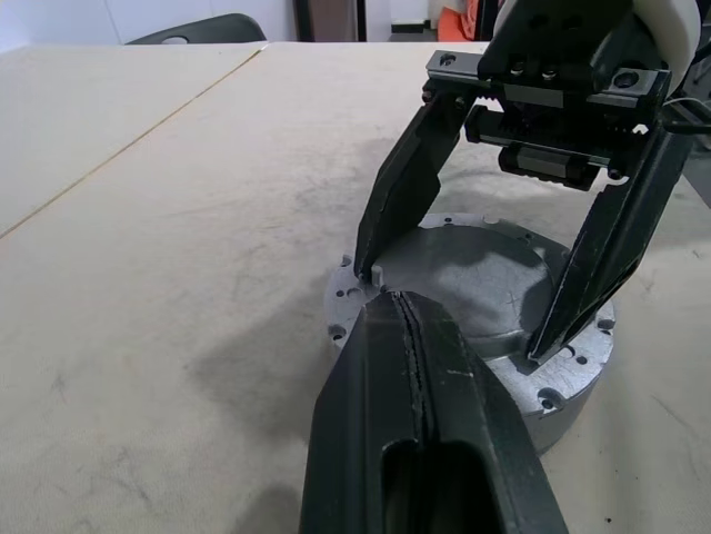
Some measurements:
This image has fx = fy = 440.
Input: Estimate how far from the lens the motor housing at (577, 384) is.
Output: 11.4 cm
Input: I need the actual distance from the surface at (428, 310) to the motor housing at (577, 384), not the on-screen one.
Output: 6.0 cm
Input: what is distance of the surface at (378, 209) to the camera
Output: 15.0 cm
